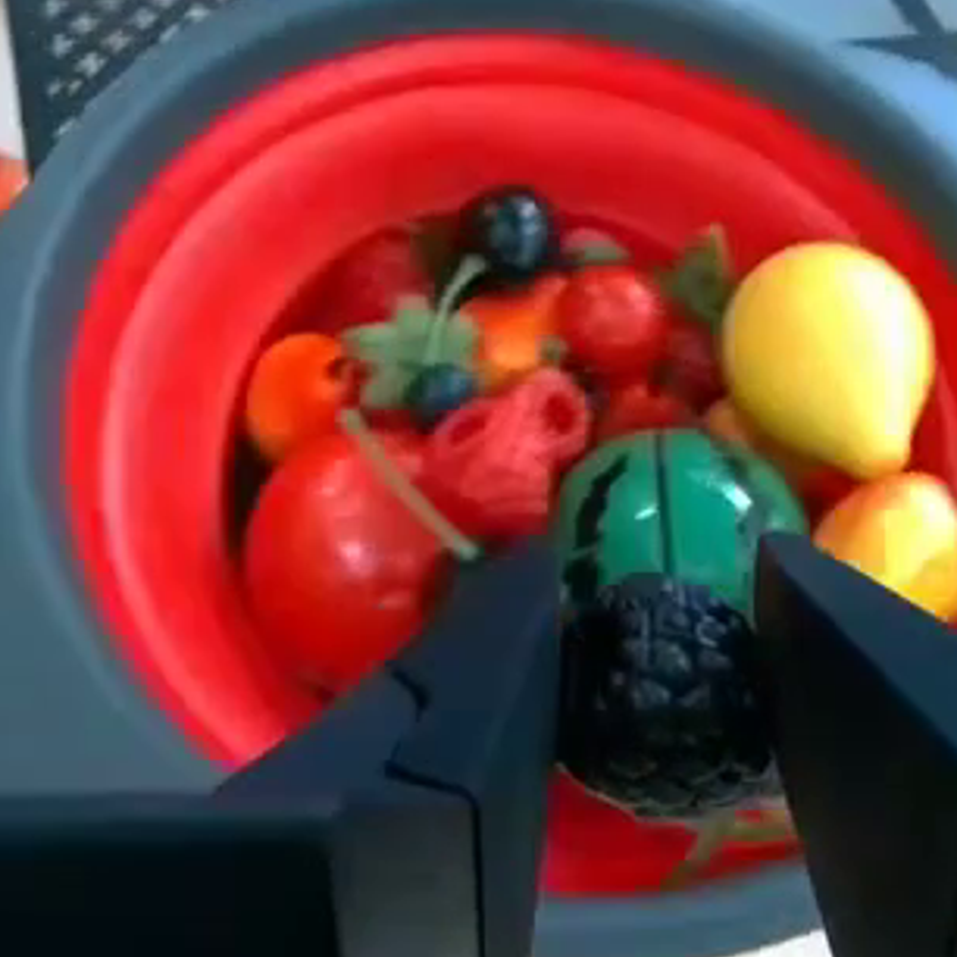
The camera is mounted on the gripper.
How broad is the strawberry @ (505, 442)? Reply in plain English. I'd estimate 2.2cm.
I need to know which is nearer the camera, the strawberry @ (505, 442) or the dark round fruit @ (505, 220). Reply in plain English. Looks like the strawberry.
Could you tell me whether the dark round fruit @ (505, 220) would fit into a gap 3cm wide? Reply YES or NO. YES.
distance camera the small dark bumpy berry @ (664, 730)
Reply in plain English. I'd estimate 9.5cm.
